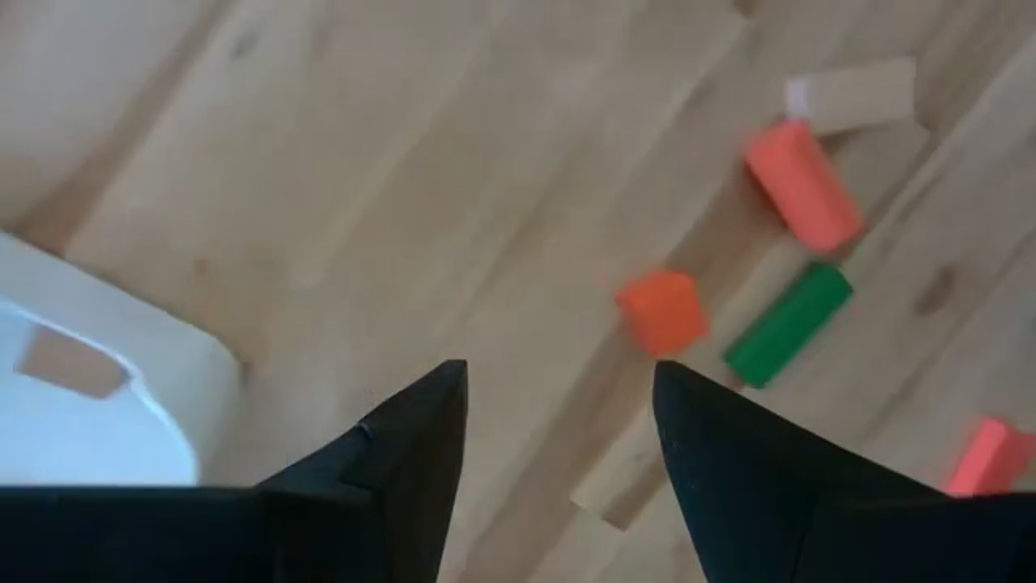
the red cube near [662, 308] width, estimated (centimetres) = 3.7
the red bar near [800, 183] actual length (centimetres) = 6.8
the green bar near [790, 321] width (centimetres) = 2.6
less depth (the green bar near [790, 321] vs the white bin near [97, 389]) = white bin
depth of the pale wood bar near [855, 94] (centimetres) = 25.4
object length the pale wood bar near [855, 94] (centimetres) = 6.3
